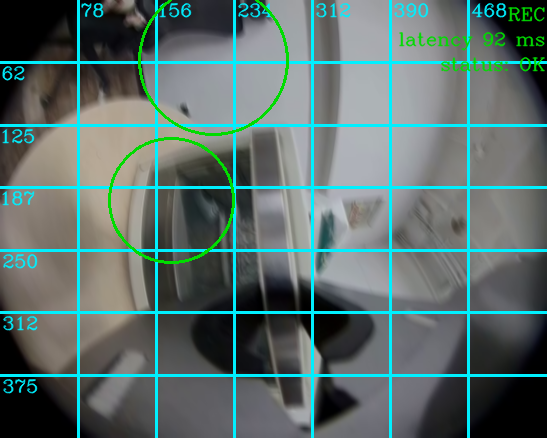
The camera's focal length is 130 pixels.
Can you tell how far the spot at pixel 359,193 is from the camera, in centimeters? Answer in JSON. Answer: {"answer_cm": 111.3}
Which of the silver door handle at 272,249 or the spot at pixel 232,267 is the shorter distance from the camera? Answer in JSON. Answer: {"answer": "silver door handle at 272,249"}
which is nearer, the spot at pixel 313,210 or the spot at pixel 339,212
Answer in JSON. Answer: {"answer": "spot at pixel 313,210"}
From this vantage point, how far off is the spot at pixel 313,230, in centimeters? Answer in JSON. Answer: {"answer_cm": 18.1}
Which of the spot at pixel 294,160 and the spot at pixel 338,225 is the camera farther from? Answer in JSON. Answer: {"answer": "spot at pixel 338,225"}
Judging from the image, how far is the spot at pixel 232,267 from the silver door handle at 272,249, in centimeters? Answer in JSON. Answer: {"answer_cm": 30.1}
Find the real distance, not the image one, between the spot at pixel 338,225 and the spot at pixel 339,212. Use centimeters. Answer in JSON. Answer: {"answer_cm": 2.7}
